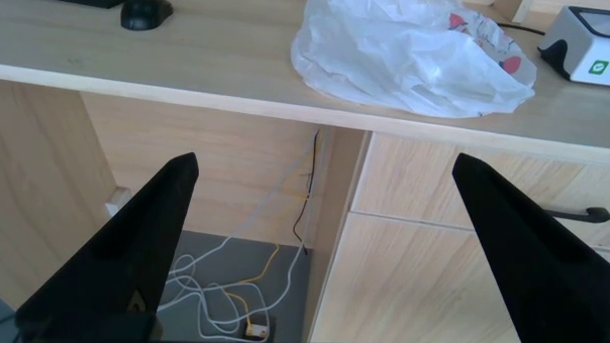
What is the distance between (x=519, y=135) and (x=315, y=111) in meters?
0.203

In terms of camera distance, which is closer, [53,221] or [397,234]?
[397,234]

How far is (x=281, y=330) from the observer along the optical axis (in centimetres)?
108.9

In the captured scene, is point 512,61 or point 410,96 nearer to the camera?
point 410,96

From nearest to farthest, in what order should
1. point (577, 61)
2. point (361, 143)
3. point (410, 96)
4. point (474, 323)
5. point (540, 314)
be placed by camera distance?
point (540, 314), point (410, 96), point (361, 143), point (577, 61), point (474, 323)

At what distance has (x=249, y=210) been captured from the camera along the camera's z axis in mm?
1191

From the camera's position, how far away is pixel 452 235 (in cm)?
44.4

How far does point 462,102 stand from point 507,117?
0.289ft

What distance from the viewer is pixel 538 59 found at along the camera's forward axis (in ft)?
1.650

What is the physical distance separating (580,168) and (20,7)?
0.732 meters

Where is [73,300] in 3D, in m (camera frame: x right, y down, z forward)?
(-0.047, 0.026, 0.067)

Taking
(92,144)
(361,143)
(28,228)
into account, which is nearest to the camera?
(361,143)

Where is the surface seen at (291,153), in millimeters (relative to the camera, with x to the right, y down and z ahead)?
(-38, -51, 993)

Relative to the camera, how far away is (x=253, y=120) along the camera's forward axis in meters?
0.933

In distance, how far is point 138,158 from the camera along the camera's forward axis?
107.4cm

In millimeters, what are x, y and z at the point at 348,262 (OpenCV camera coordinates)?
(69, 142, 514)

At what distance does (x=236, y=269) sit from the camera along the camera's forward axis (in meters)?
1.213

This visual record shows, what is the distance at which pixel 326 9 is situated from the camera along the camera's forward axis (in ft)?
1.010

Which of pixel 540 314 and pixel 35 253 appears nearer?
pixel 540 314

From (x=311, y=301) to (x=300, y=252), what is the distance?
0.406m

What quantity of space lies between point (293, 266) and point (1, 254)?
826 millimetres

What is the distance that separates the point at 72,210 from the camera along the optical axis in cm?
97.3

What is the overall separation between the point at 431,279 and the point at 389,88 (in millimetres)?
347
